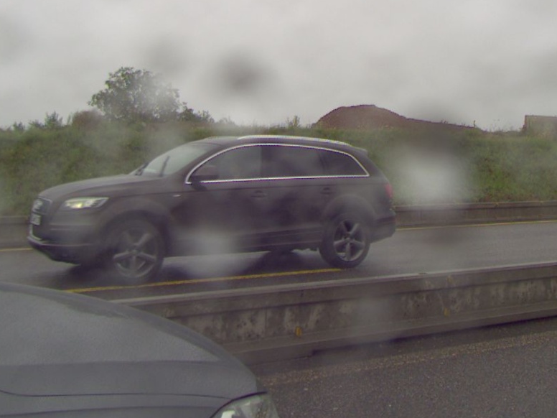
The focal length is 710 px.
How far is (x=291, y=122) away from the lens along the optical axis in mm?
25931

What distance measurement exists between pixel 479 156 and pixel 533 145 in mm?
3686

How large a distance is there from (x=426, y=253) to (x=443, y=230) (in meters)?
3.24

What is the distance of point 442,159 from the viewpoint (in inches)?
1051

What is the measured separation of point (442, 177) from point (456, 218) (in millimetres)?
9687

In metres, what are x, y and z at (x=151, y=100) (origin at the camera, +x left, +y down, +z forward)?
(13.43, -10.95, 73.67)

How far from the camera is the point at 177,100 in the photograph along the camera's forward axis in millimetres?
71952

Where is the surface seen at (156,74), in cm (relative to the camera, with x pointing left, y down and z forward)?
(1269, -1351, 7251)

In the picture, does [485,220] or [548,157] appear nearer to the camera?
[485,220]

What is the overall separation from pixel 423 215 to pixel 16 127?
6.61 metres

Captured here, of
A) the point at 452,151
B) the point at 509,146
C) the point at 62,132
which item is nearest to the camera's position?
the point at 62,132

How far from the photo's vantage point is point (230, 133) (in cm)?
2384

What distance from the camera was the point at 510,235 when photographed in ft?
42.0

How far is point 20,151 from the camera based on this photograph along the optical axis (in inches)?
200

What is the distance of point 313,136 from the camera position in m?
25.2

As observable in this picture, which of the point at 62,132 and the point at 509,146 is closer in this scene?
the point at 62,132

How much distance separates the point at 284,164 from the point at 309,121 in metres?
16.1

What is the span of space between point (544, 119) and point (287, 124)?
15.4 m

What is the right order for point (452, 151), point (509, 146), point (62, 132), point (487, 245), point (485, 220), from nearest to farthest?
point (62, 132)
point (487, 245)
point (485, 220)
point (452, 151)
point (509, 146)

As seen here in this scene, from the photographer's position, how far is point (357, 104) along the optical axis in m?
44.7

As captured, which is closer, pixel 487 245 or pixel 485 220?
pixel 487 245

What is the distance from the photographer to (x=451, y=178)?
999 inches

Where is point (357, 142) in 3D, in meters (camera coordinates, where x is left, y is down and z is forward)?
(-2.87, -2.36, 25.80)
